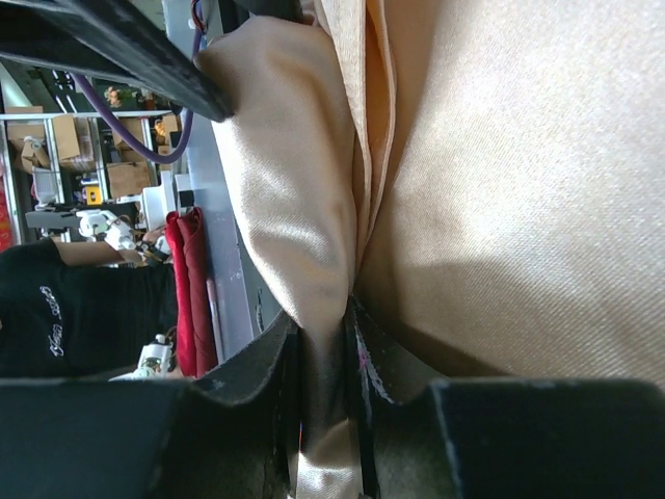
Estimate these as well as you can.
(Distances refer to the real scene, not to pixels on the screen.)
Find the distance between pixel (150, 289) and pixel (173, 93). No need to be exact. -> 105 centimetres
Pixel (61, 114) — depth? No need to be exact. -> 330 centimetres
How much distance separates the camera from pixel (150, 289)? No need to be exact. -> 105 centimetres
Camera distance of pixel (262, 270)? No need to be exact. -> 12 centimetres
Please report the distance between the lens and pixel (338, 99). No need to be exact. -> 11 centimetres
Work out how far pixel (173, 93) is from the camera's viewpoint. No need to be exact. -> 10 centimetres
